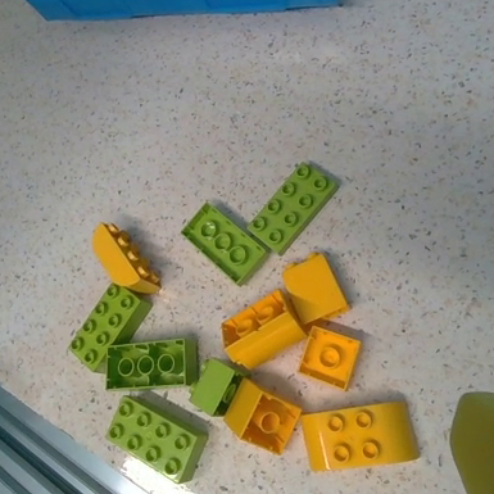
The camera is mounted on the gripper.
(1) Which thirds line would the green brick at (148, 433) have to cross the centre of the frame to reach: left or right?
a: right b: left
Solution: a
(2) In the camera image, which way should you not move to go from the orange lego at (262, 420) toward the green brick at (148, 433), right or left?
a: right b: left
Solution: a
